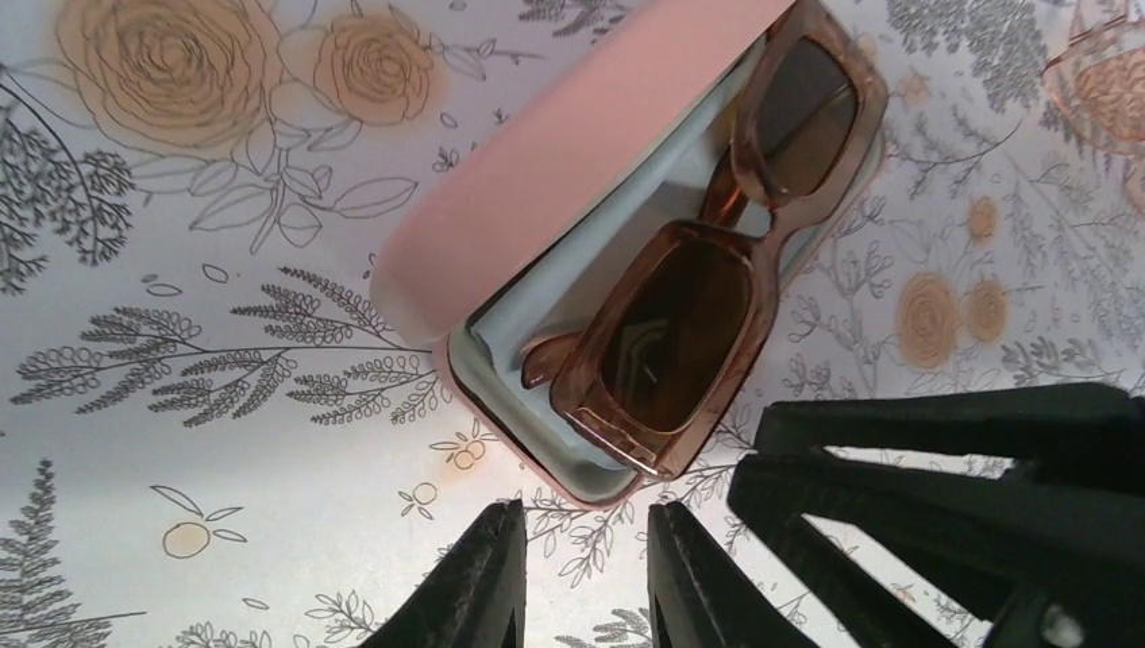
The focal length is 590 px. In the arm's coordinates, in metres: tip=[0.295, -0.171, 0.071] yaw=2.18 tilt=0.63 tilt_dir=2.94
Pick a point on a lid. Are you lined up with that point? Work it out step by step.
Lid: pixel (527, 185)
Spot straight below the gripper: (470, 450)
Gap right in the picture ≈ -0.016 m, ignoring height (the point only appears right of the landing spot because of the viewpoint)
Gap up in the picture ≈ 0.052 m
Picture right, in the arm's axes = (cos(yaw), sin(yaw)) = (cos(2.18), sin(2.18)) = (-0.572, 0.820)
Picture up, in the arm's axes = (-sin(yaw), cos(yaw)) = (-0.820, -0.572)
Move = gap right * picture right + gap up * picture up = -0.016 * (-0.572, 0.820) + 0.052 * (-0.820, -0.572) = (-0.033, -0.043) m
New position = tip + move = (0.295, -0.171) + (-0.033, -0.043) = (0.262, -0.214) m
Length of the move = sqrt((-0.033)^2 + (-0.043)^2) = 0.054 m
Lined up (within 0.02 m)? 0.054 >= 0.02, so no
